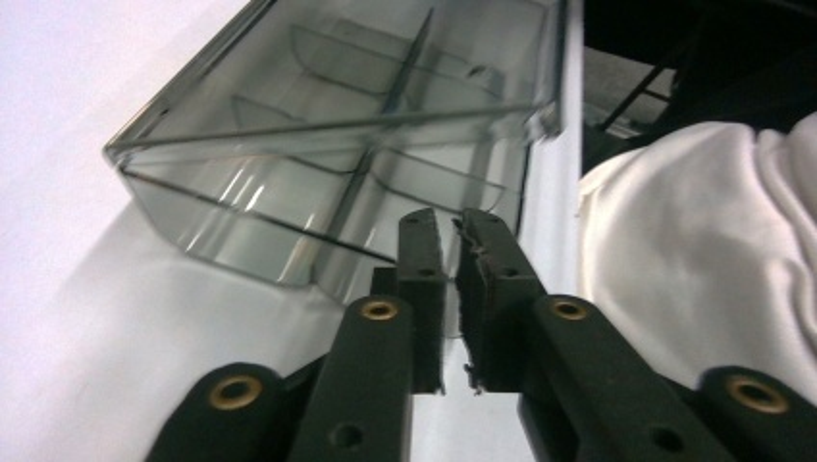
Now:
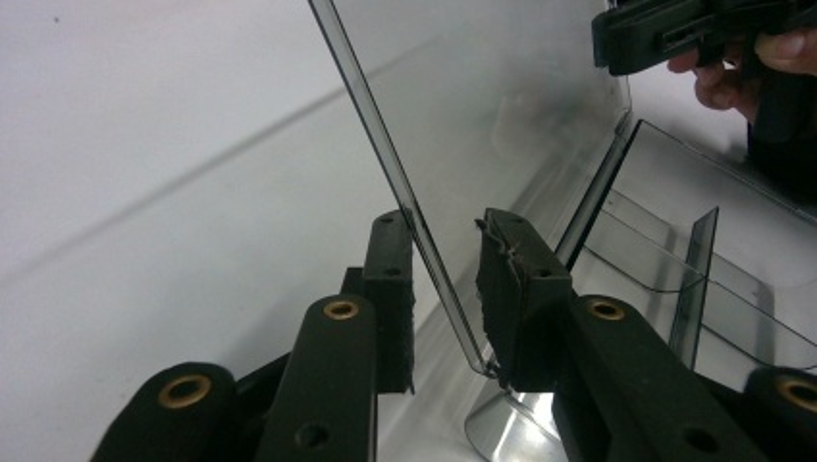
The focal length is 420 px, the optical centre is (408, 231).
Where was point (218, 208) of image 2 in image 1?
out of view
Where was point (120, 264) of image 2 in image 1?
out of view
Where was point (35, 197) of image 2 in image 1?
out of view
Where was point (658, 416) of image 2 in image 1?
on the gripper
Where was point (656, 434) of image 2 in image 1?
on the gripper
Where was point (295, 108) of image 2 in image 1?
out of view
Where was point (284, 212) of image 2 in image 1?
out of view
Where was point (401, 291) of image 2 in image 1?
on the gripper
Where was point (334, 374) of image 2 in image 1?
on the gripper
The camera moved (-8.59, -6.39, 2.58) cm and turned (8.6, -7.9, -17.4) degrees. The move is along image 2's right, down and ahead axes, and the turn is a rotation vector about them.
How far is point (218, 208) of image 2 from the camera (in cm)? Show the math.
Same point in image 1: out of view, so can't triangulate
Depth by eye ~ 17.5 cm
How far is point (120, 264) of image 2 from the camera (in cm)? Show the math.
Same point in image 1: out of view, so can't triangulate
Depth by eye ~ 15.1 cm
